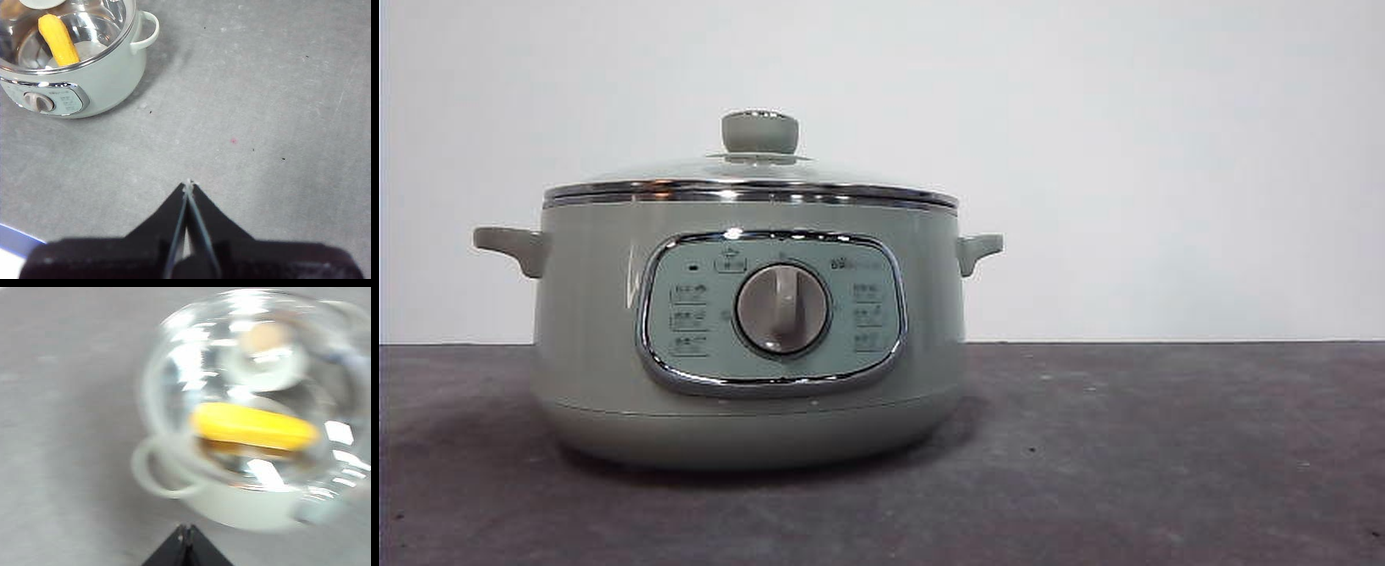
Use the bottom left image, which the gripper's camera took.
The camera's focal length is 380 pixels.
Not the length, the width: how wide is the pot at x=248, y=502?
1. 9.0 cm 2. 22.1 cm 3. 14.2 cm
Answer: 2
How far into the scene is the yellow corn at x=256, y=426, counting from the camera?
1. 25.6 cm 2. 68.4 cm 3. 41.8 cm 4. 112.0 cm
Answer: 3
